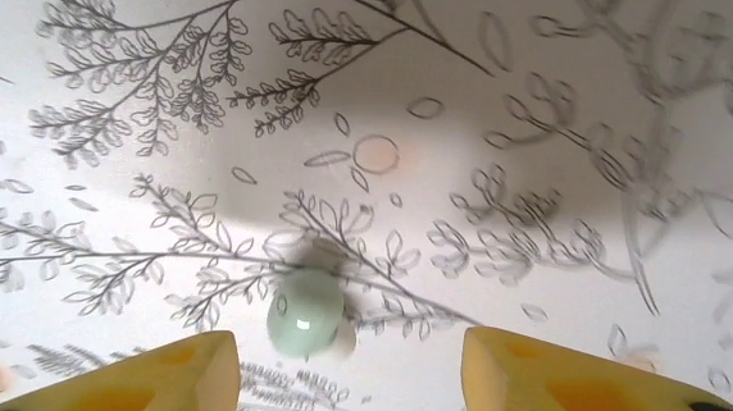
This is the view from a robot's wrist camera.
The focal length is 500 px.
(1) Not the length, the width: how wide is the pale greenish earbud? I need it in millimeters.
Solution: 17mm
